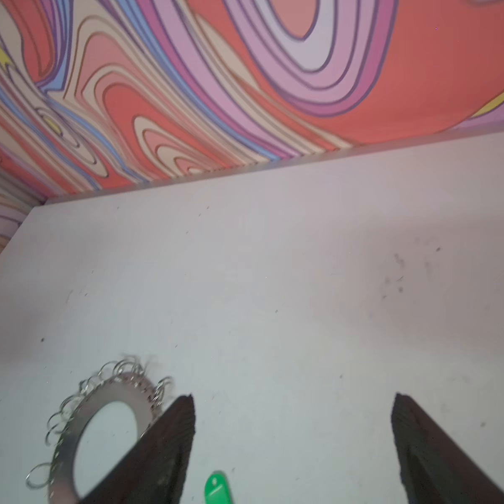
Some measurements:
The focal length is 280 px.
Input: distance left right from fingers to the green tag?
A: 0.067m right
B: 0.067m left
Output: B: 0.067m left
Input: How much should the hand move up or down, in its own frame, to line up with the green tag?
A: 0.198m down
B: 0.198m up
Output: A: 0.198m down
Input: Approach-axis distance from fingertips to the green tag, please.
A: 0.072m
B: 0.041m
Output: A: 0.072m
